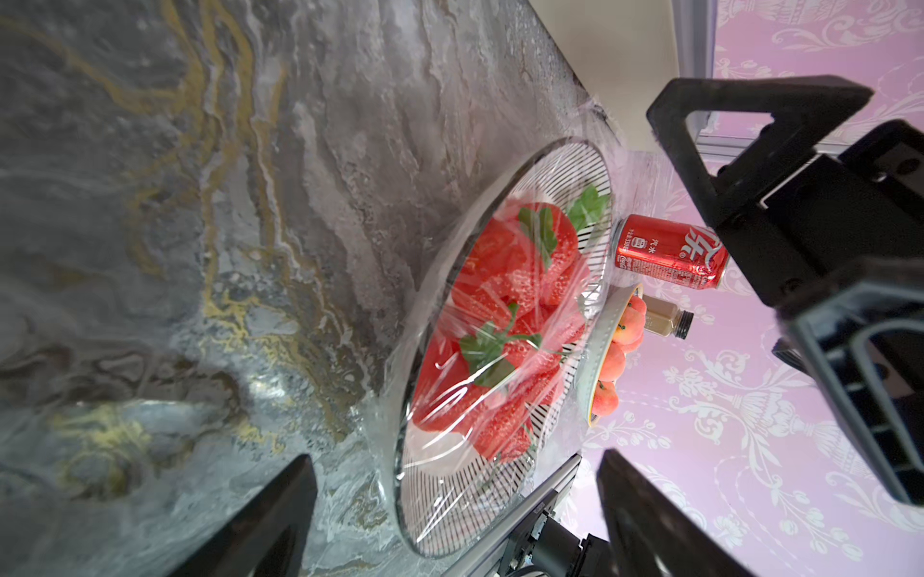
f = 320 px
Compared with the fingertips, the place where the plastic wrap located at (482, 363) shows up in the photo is higher.
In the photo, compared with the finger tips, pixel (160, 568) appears lower.
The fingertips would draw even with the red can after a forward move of 27.4 centimetres.
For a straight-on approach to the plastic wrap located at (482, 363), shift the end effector 0.9 centimetres right and 0.6 centimetres up.
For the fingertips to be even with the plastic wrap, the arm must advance 3.6 centimetres.
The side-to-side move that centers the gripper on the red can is 24.6 centimetres right.
